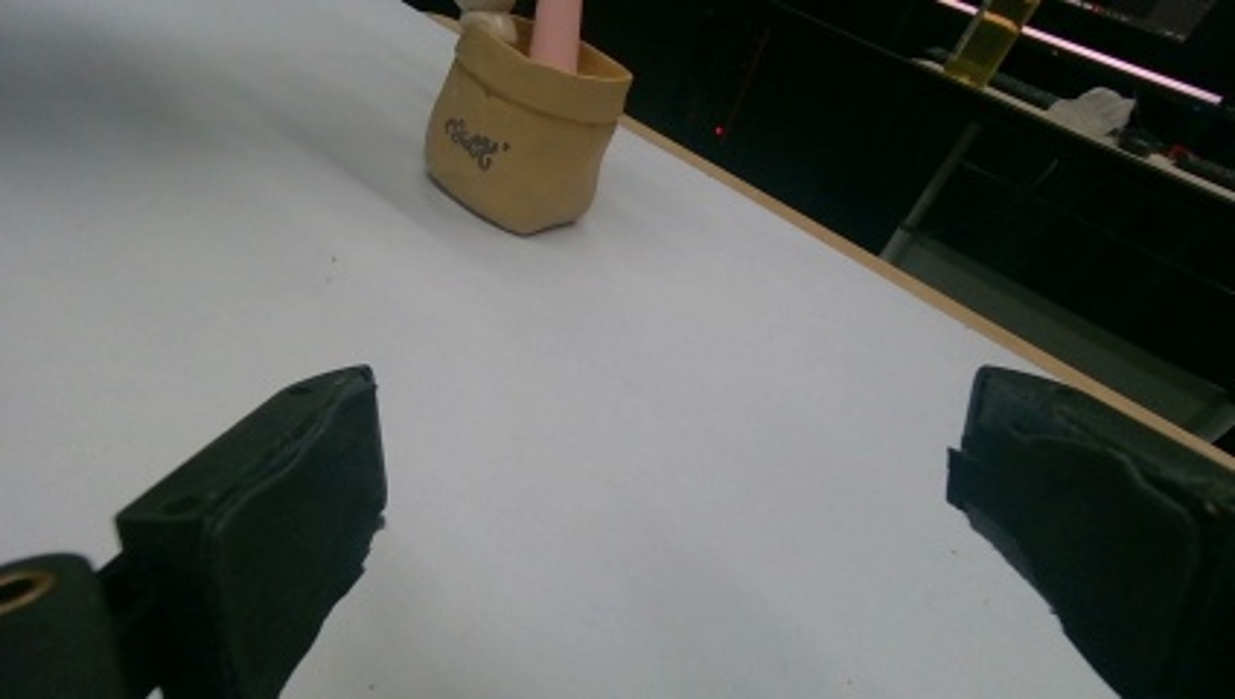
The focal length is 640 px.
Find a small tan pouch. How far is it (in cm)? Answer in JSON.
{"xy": [525, 138], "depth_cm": 26.7}
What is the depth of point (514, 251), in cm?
28.1
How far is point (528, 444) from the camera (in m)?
0.192
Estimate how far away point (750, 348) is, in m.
0.281
